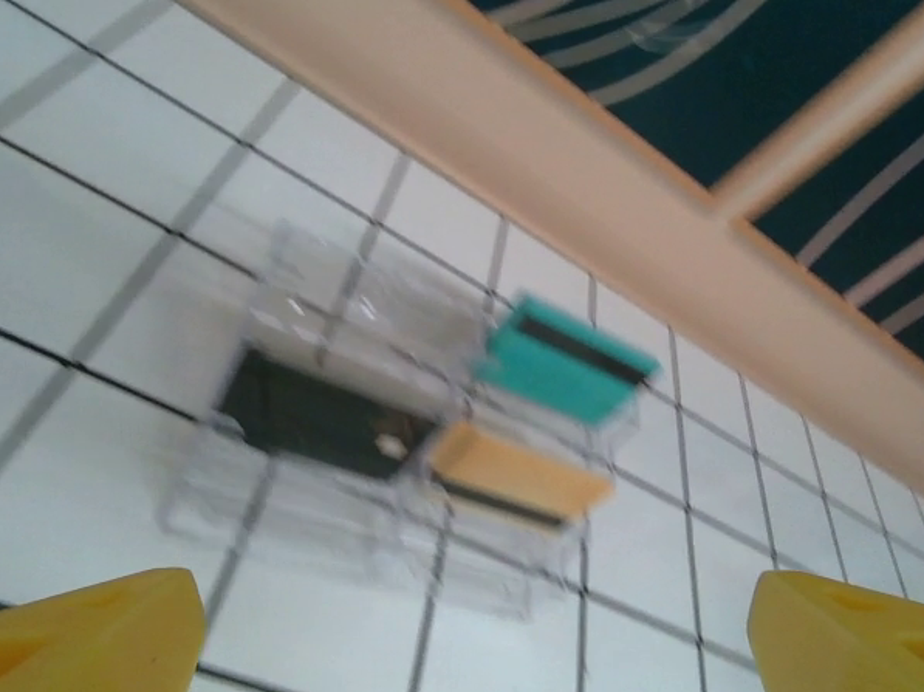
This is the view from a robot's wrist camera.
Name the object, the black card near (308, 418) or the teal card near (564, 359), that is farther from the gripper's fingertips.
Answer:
The teal card
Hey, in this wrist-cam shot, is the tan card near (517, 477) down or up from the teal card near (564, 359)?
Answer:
Down
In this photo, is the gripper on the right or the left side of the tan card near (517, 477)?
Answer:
Left
